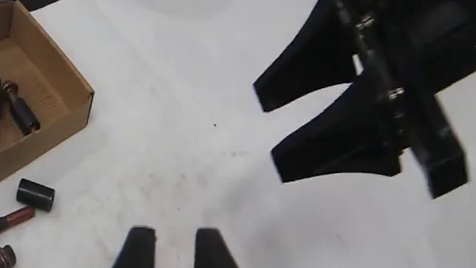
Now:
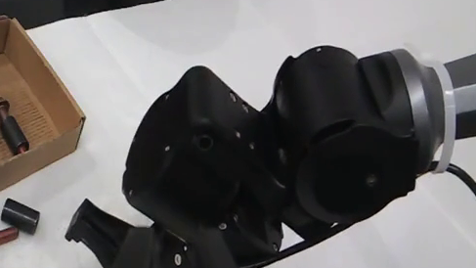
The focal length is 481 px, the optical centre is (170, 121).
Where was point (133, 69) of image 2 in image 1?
[140, 41]
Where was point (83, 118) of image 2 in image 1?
[92, 93]
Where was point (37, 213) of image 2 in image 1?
[52, 191]
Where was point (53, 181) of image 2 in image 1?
[66, 159]
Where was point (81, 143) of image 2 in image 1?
[92, 117]
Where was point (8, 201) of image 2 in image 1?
[22, 181]
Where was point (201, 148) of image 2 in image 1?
moved
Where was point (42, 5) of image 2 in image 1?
out of view
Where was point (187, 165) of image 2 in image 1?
moved
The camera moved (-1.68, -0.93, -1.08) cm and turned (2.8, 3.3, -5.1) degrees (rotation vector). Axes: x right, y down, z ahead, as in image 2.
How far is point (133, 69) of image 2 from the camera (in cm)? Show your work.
In image 1: (140, 41)
Lens distortion: small
Corrected for the turn = (140, 41) rotated by (-2.8, -3.3, 5.1) degrees = (119, 61)
Shift in x = 119 - 133 = -14 px
Pixels from centre = 119 - 170 = -51 px
Depth = (focal length · move right - pixels from centre · move ahead) / shift = (481 · (-1.68) - (-51) · (-1.08)) / (-14) = (-808.08 - 55.08) / (-14) = -863.16 / (-14) = 61.7 cm
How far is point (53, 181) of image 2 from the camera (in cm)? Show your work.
In image 1: (66, 159)
Lens distortion: small
Corrected for the turn = (66, 159) rotated by (-2.8, -3.3, 5.1) degrees = (32, 173)
Shift in x = 32 - 53 = -21 px
Pixels from centre = 32 - 170 = -138 px
Depth = (focal length · move right - pixels from centre · move ahead) / shift = (481 · (-1.68) - (-138) · (-1.08)) / (-21) = (-808.08 - 149.04) / (-21) = -957.12 / (-21) = 45.6 cm
